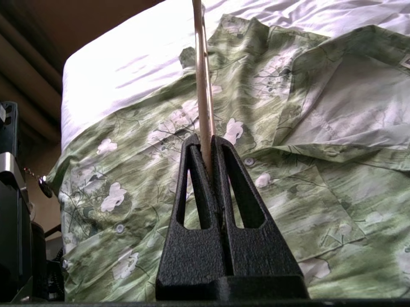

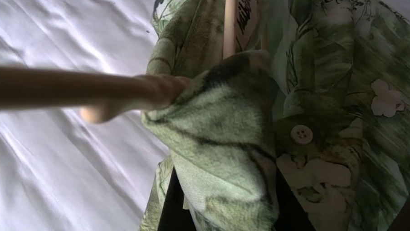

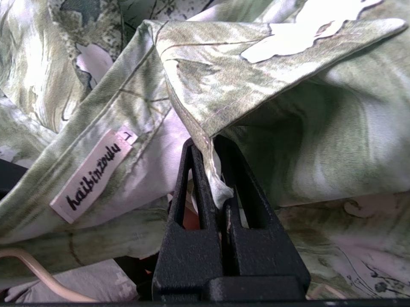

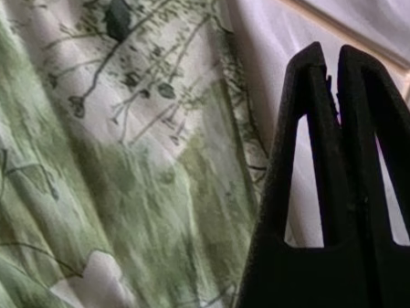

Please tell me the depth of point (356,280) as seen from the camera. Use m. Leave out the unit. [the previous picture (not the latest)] 0.213
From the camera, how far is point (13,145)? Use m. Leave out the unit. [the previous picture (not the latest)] 0.151
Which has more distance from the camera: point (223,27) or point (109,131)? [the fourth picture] point (109,131)
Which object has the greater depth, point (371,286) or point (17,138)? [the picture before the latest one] point (371,286)
